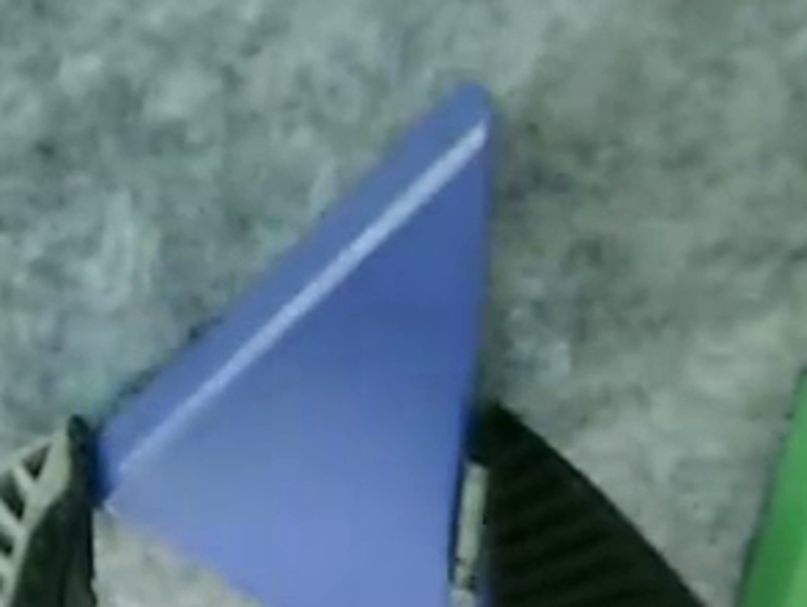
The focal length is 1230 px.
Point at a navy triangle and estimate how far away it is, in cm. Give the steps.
Location: (322, 429)
Opposite edges: (170, 358), (473, 394)
Size in pixels = sqrt((473 - 170)^2 + (394 - 358)^2) = 305 px
True size: about 2.7 cm
Depth = focal length * true size / size in pixels = 1230 * 2.7 / 305 = 10.9 cm
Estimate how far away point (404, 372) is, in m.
0.109
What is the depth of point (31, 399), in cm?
11.4
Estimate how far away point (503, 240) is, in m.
0.109
